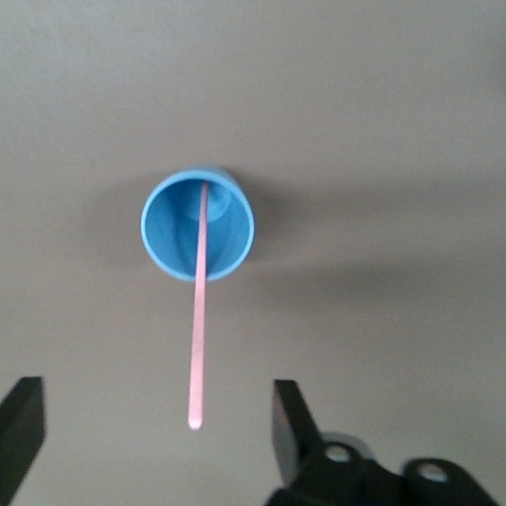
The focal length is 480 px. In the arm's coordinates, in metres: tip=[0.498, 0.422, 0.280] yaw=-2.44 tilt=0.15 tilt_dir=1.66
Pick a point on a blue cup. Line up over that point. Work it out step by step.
Blue cup: at (170, 218)
Spot straight below the gripper: (197, 250)
Gap right in the picture ≈ -0.029 m
Gap up in the picture ≈ 0.003 m
Picture right, in the arm's axes = (cos(yaw), sin(yaw)) = (cos(-2.44), sin(-2.44)) = (-0.764, -0.645)
Picture up, in the arm's axes = (-sin(yaw), cos(yaw)) = (0.645, -0.764)
Move = gap right × picture right + gap up × picture up = -0.029 × (-0.764, -0.645) + 0.003 × (0.645, -0.764) = (0.024, 0.016) m
Goal = tip + move = (0.498, 0.422) + (0.024, 0.016) = (0.522, 0.438) m
Distance to move = √(0.024² + 0.016²) = 0.029 m
Lined up to begin with (within 0.02 m)? 0.029 ≥ 0.02, so no
